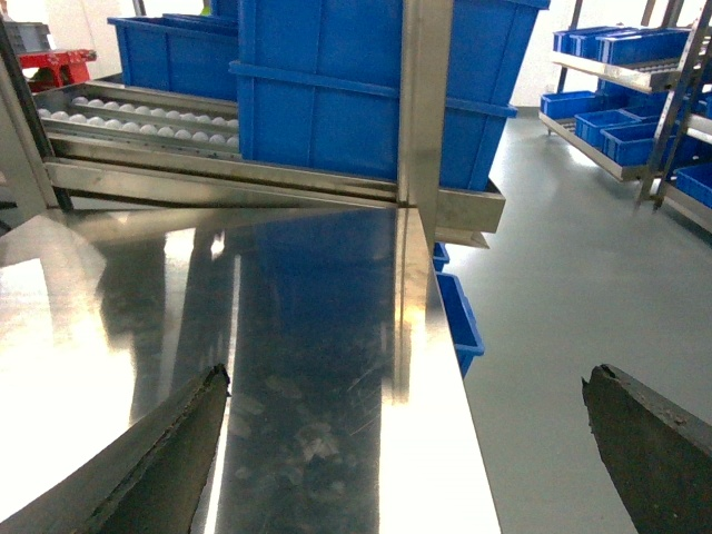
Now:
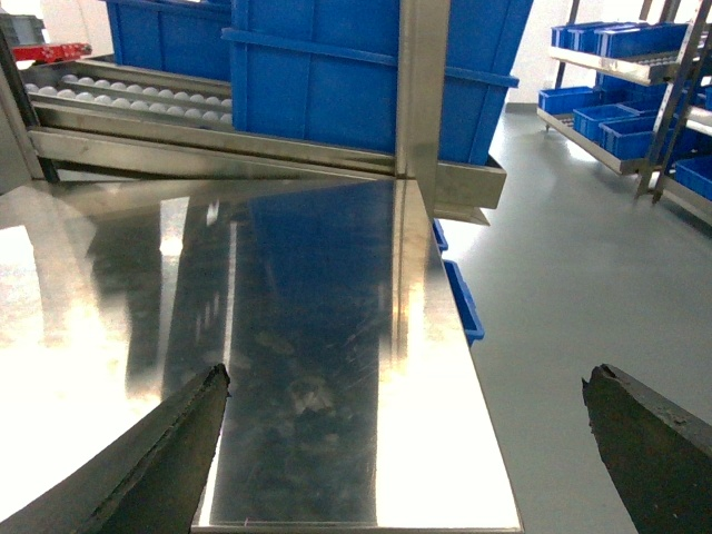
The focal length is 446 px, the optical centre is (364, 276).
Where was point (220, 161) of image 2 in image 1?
[227, 190]
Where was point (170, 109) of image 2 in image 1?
[178, 133]
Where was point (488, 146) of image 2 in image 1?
[488, 172]
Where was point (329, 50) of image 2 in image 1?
[333, 83]
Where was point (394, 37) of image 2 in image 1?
[396, 70]
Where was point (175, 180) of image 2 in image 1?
[183, 208]
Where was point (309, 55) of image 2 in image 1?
[314, 86]
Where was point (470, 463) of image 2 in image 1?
[465, 512]
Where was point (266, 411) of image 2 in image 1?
[277, 458]
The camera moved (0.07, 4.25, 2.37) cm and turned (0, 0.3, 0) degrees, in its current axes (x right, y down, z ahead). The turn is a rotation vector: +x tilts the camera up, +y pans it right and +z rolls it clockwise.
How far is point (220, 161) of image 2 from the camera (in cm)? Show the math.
Match in image 1: (227, 190)
Lens distortion: small
With the camera's turn undone = (227, 190) rotated by (0, -0.3, 0) degrees = (224, 190)
Disparity in y = 190 - 161 = 29 px
Pixels from centre = 190 - 276 = -86 px
Depth = (focal length * move down - pixels from centre * move ahead) / disparity = (446 * 4.25 - (-86) * 2.37) / 29 = (1895.5 - (-203.82)) / 29 = 2099.32 / 29 = 72.4 cm
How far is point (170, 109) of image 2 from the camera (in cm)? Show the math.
Match in image 1: (178, 133)
Lens distortion: small
With the camera's turn undone = (178, 133) rotated by (0, -0.3, 0) degrees = (175, 133)
Disparity in y = 133 - 109 = 24 px
Pixels from centre = 133 - 276 = -143 px
Depth = (focal length * move down - pixels from centre * move ahead) / disparity = (446 * 4.25 - (-143) * 2.37) / 24 = (1895.5 - (-338.91)) / 24 = 2234.41 / 24 = 93.1 cm
